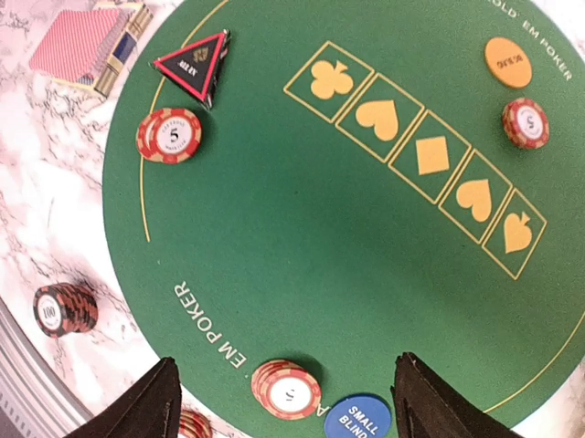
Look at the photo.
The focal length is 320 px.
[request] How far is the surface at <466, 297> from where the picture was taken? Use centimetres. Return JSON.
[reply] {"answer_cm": 19.2}
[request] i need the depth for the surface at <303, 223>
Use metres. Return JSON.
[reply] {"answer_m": 0.205}
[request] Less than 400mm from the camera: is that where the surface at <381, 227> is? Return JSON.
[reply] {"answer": true}
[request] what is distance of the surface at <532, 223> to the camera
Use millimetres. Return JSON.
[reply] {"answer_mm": 192}
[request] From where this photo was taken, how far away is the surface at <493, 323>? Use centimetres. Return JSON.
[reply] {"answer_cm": 18.9}
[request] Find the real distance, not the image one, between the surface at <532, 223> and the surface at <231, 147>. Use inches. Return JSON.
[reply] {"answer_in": 9.3}
